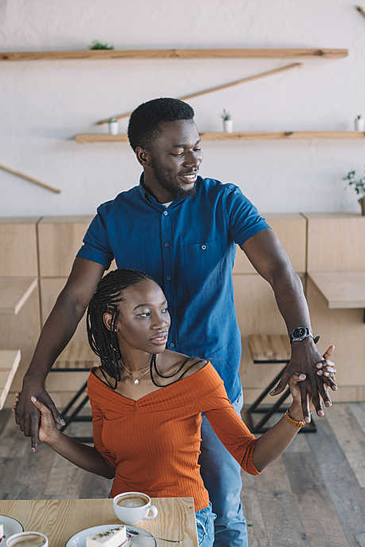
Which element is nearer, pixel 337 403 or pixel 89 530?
pixel 89 530

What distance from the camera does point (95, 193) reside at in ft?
12.1

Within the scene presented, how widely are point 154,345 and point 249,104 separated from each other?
2486 millimetres

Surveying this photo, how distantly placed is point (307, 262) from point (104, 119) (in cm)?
151

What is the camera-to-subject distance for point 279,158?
366 cm

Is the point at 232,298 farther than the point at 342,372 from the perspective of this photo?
No

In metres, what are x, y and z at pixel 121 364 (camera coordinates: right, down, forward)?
(-0.16, 0.24, 1.57)

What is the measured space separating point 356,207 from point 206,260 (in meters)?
2.21

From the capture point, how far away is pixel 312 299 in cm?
355

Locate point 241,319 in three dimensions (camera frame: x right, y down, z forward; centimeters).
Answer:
(36, 28, 357)

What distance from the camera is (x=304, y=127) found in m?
3.61

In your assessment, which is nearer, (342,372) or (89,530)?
(89,530)

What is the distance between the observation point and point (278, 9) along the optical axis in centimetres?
346

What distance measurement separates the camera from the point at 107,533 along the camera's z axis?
42.6 inches

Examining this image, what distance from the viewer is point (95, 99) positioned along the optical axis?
3573 mm

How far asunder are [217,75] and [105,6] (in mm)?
759

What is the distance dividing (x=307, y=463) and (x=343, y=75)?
2270mm

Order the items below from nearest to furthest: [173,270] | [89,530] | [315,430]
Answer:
[89,530] < [173,270] < [315,430]

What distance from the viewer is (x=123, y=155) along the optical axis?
11.9 ft

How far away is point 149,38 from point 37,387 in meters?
2.63

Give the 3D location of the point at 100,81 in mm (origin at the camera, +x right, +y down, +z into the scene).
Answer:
(-497, -1155, 3547)

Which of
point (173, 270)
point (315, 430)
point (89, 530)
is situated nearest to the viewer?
point (89, 530)

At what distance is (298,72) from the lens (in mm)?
3559
